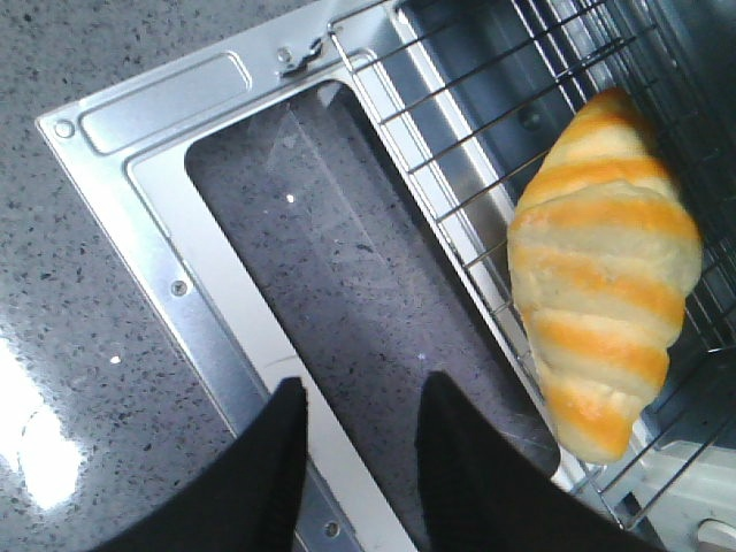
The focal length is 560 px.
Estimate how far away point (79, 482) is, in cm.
24.2
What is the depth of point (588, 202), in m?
0.21
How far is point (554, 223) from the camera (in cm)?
21.7
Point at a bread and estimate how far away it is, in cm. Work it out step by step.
Position in the image: (604, 240)
Edge pixels: (564, 131), (647, 404)
Size in the image = √((647 − 564)² + (404 − 131)²) = 285 px
Physical size ≈ 11.5 cm
Distance from the camera = focal length × physical size / size in the image = 560 × 11.5 / 285 = 22.6 cm
